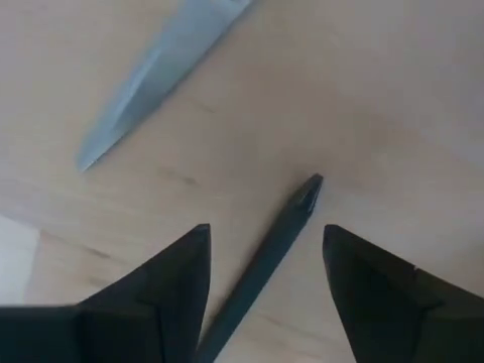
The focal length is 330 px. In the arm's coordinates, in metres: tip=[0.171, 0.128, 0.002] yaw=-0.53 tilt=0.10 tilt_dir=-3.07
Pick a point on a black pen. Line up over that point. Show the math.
Black pen: at (267, 251)
Where the gripper would land: (272, 214)
Gap right in the image ≈ -0.001 m
Gap up in the image ≈ -0.014 m
Image right, in the arm's axes = (cos(yaw), sin(yaw)) = (cos(-0.53), sin(-0.53)) = (0.863, -0.506)
Image up, in the arm's axes = (-sin(yaw), cos(yaw)) = (0.506, 0.863)
Move = gap right * image right + gap up * image up = -0.001 * (0.863, -0.506) + (-0.014) * (0.506, 0.863) = (-0.008, -0.012) m
Target = tip + move = (0.171, 0.128) + (-0.008, -0.012) = (0.163, 0.116) m
Length of the move = sqrt((-0.008)^2 + (-0.012)^2) = 0.014 m
Lined up to begin with (within 0.02 m)? 0.014 < 0.02, so yes
